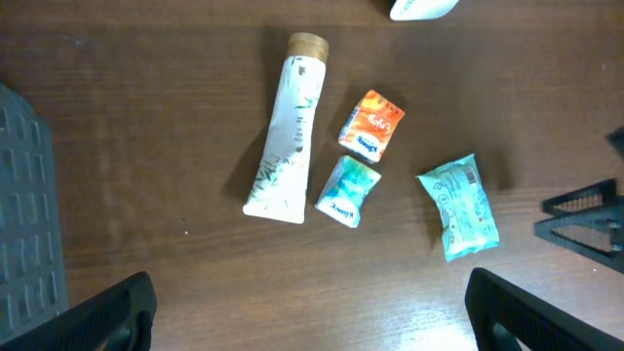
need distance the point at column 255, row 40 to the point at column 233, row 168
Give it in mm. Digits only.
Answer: 159
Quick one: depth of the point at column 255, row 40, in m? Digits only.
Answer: 0.386
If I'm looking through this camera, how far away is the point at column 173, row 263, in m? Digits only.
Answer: 0.353
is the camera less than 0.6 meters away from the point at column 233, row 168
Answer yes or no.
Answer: Yes.
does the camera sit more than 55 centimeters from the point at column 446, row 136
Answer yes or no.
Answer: No.
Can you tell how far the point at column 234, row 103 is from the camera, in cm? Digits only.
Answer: 37.7
